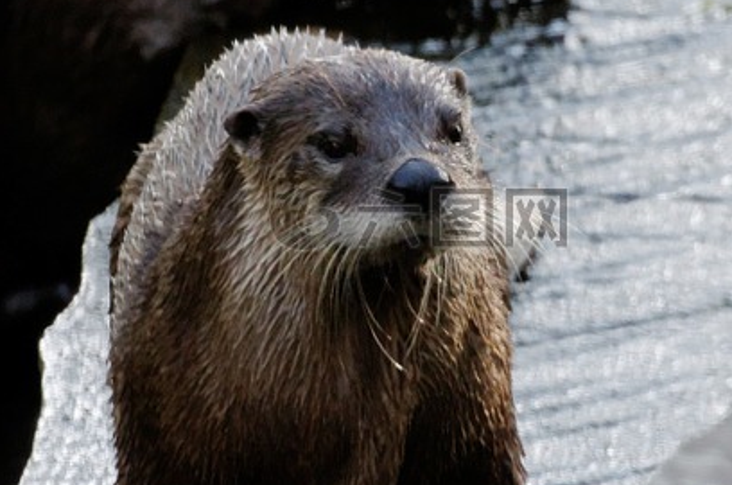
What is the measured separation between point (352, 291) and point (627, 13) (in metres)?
3.82

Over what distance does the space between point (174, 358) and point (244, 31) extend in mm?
4015

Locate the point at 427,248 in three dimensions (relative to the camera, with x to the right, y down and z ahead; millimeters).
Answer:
(66, 7, 5215)

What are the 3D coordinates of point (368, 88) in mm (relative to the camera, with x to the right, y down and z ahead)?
(3, -172, 5464)

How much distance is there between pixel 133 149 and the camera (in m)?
9.72

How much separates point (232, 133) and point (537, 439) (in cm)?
147

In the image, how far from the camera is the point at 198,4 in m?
9.44

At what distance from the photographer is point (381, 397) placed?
550 cm

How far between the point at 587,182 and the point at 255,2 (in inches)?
65.7

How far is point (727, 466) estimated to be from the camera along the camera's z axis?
15.3 ft

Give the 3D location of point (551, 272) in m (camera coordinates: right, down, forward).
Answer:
(0.29, 0.05, 7.61)

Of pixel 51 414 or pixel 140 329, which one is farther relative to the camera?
pixel 51 414

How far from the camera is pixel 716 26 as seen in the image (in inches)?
355

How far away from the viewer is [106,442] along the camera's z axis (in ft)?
23.0

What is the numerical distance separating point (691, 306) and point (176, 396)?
1.86 m

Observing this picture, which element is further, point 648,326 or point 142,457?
point 648,326

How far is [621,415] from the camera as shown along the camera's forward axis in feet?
22.5

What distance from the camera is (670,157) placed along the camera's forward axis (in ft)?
26.7

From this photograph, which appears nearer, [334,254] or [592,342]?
[334,254]

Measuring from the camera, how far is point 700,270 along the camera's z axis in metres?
7.45

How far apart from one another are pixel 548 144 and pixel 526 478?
1806 millimetres
